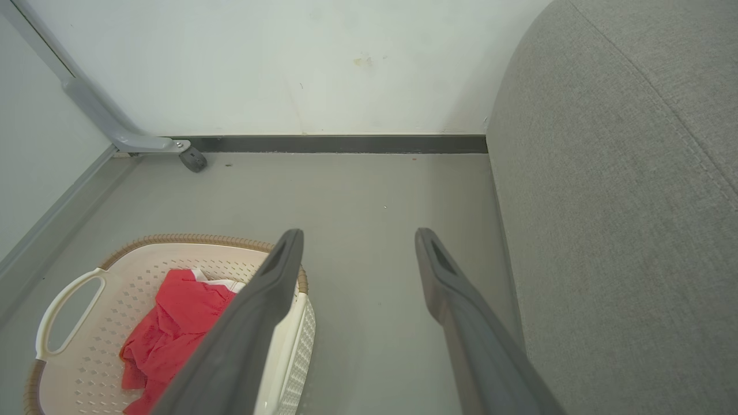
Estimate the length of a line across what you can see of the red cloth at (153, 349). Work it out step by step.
Actual span ≈ 17.6 cm
Edges: (125, 388), (202, 282)
Span in the image = √((202 - 125)² + (388 - 282)²) = 131 px
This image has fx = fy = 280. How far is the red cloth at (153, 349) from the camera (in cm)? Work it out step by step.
Depth = focal length · actual span / span in the image = 280 · 17.6 / 131 = 37.6 cm
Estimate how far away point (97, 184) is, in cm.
63.5
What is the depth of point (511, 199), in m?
0.356
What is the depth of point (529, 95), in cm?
32.8
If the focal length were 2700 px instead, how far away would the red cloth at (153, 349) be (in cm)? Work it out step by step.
Depth = focal length · actual span / span in the image = 2700 · 17.6 / 131 = 362.7 cm
